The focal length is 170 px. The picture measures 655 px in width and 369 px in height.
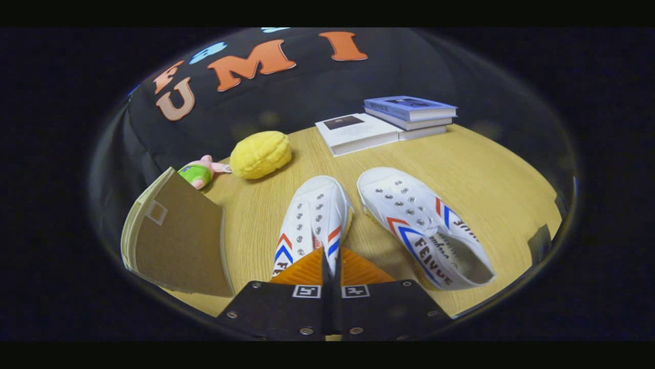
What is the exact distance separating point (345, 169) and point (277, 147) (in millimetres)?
127

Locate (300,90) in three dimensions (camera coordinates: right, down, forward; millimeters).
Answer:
(-102, -306, 495)

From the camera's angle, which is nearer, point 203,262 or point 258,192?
point 203,262

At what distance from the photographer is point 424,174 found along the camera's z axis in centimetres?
21.8

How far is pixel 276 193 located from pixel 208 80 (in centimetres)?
51.9

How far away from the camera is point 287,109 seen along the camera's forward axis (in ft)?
1.73

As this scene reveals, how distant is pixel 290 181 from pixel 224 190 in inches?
7.18

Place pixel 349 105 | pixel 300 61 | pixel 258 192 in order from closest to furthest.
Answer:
pixel 258 192, pixel 300 61, pixel 349 105

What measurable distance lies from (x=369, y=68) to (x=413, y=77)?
20.0 cm

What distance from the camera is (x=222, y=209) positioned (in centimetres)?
26.6

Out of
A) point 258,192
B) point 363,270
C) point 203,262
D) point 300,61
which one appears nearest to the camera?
point 363,270

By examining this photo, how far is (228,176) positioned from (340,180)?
30.1 centimetres

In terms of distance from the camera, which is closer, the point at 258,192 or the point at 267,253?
the point at 267,253

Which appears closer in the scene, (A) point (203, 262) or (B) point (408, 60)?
(A) point (203, 262)

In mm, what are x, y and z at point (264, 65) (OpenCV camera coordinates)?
(-218, -380, 408)

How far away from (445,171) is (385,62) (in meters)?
0.49

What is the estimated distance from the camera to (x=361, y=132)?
33.6 cm

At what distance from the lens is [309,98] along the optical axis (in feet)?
1.70

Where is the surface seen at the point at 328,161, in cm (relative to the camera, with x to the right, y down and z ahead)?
(-0.3, -3.3, 31.3)

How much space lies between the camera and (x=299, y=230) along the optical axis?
160 mm

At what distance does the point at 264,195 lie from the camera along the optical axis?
0.897ft

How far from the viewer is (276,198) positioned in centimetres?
26.0

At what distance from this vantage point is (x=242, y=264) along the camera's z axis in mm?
172
